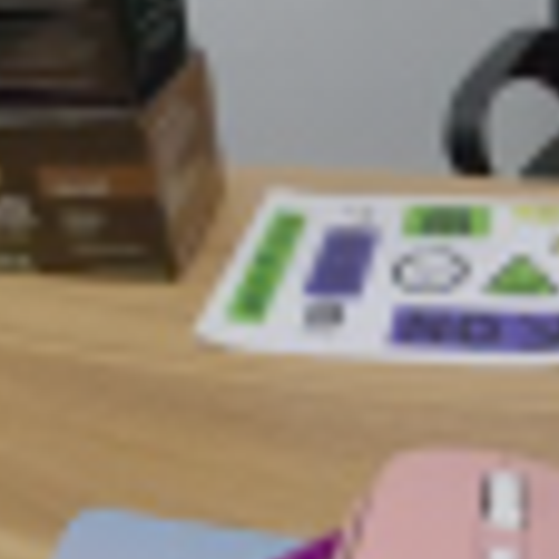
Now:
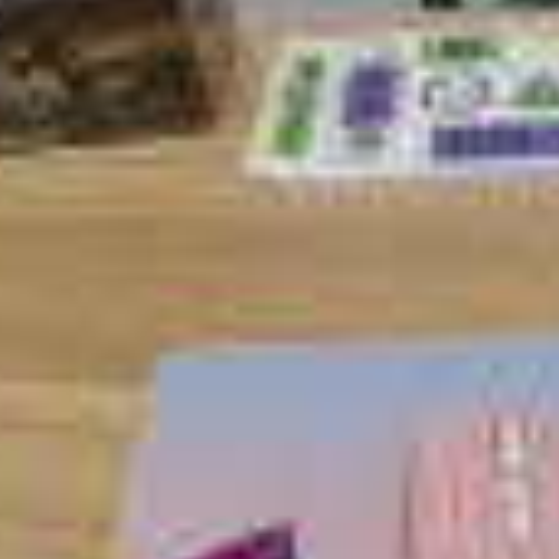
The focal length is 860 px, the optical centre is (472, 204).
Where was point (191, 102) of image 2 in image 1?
[157, 251]
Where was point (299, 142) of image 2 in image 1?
[259, 306]
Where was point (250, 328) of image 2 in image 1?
[167, 500]
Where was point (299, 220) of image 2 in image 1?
[240, 392]
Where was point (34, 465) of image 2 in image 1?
out of view
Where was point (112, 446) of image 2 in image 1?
out of view
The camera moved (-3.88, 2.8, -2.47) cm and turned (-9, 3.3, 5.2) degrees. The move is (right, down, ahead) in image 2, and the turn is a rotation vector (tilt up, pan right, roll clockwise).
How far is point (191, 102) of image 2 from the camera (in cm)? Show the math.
Same point in image 1: (157, 251)
Lens distortion: too large to triangulate
Depth: about 44.5 cm
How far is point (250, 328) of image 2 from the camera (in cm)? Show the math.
Same point in image 1: (167, 500)
Lens distortion: too large to triangulate
Depth: about 34.6 cm
